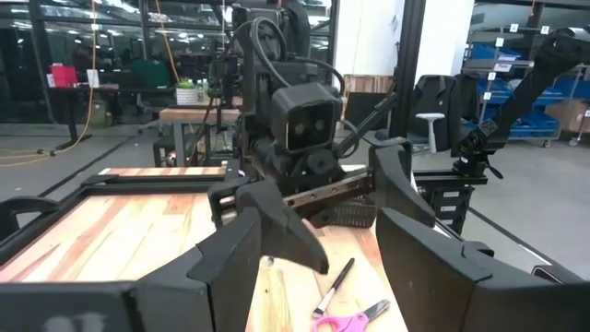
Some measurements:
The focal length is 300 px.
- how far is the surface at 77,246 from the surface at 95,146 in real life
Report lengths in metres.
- Approximately 3.891 m.
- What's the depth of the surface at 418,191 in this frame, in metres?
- Roughly 0.786 m.
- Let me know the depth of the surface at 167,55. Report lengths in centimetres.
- It's about 367.1 cm away.
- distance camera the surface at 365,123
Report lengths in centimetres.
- Around 71.9 cm.
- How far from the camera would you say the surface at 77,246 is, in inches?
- It's about 19.0 in away.
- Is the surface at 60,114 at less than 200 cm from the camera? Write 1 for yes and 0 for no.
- 0
